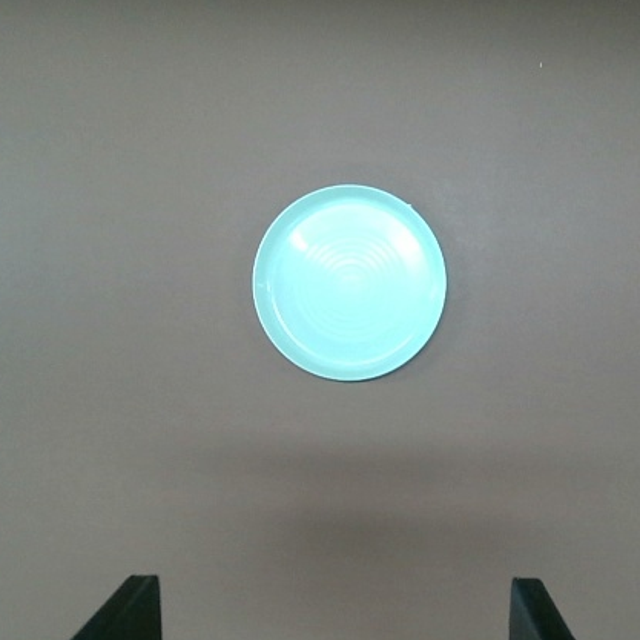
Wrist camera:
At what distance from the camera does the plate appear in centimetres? Its depth is about 57.5 centimeters.
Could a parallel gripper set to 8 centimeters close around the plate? No.
